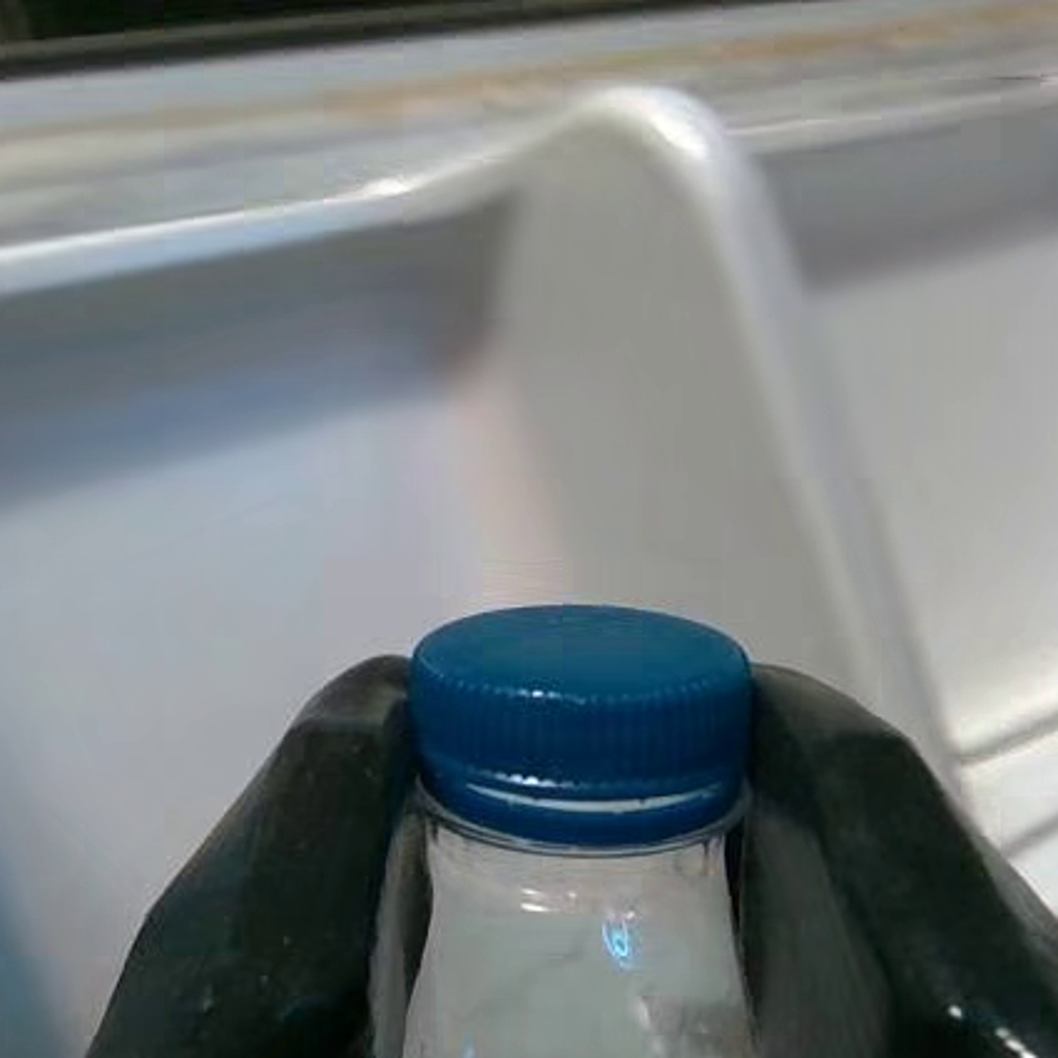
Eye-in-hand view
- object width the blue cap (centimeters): 2.7
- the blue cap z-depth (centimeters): 7.7
